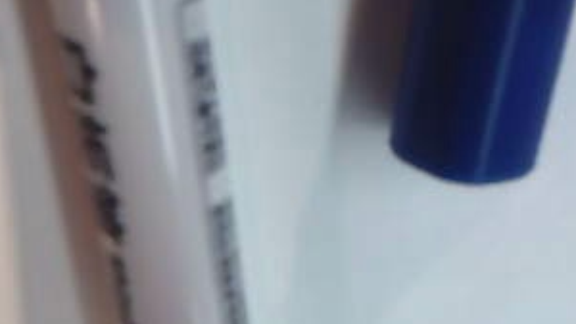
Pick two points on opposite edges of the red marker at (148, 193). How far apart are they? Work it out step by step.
Physical size ≈ 1.5 cm
Edges: (93, 202), (228, 182)
Size in the image = √((228 - 93)² + (202 - 182)²) = 136 px
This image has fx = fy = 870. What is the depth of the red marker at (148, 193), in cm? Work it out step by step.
Depth = focal length × physical size / size in the image = 870 × 1.5 / 136 = 9.6 cm
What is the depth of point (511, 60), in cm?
8.5
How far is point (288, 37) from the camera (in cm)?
9.7
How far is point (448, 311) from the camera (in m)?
0.113
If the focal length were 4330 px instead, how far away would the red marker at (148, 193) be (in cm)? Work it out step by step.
Depth = focal length × physical size / size in the image = 4330 × 1.5 / 136 = 47.8 cm
